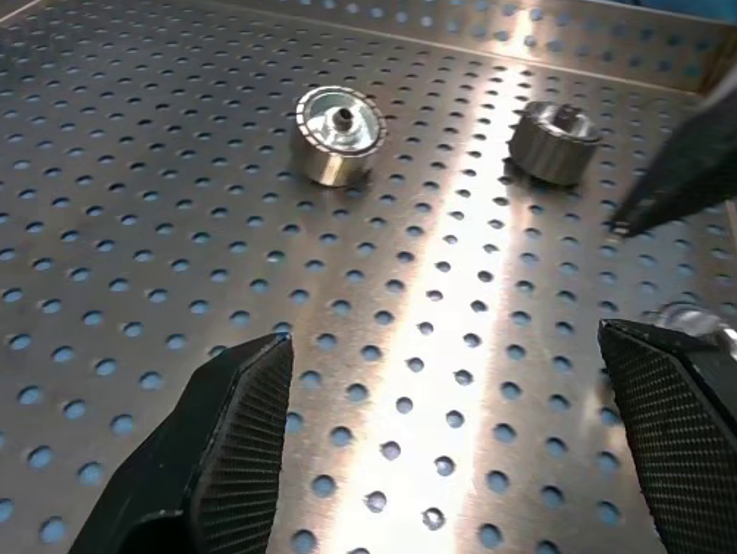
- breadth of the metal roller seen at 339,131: 41 millimetres
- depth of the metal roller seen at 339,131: 252 millimetres
